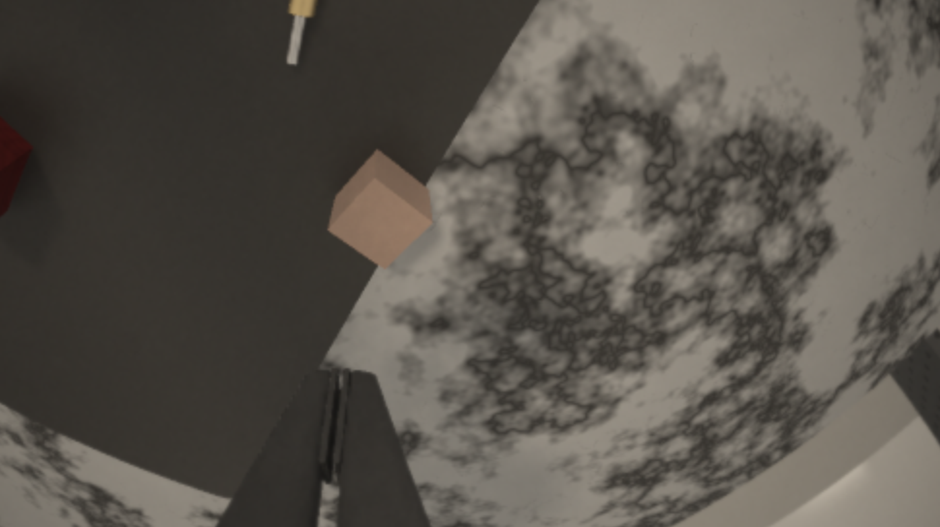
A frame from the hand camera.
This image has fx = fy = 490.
**Is the block at (x=380, y=210) within 2 inches of the gripper's line of approach?
a: No b: Yes**
b: Yes

**How deep is the block at (x=380, y=210) relative to the fingertips, in the gripper's pointing direction?
a: 6.3 inches b: 2.4 inches c: 3.9 inches**
b: 2.4 inches

**How distant is the spot at (x=721, y=18) from the gripper fingertips?
a: 4.5 inches b: 12.3 inches c: 7.4 inches**
c: 7.4 inches

**How much does the wrist need to advance for the fingertips to be even with the spot at (x=642, y=245)?
a: 5.9 inches b: 3.5 inches**
b: 3.5 inches

**How far to the left or right of where the gripper is pointing is the spot at (x=642, y=245)?
a: right 4.9 inches b: left 4.9 inches**
a: right 4.9 inches

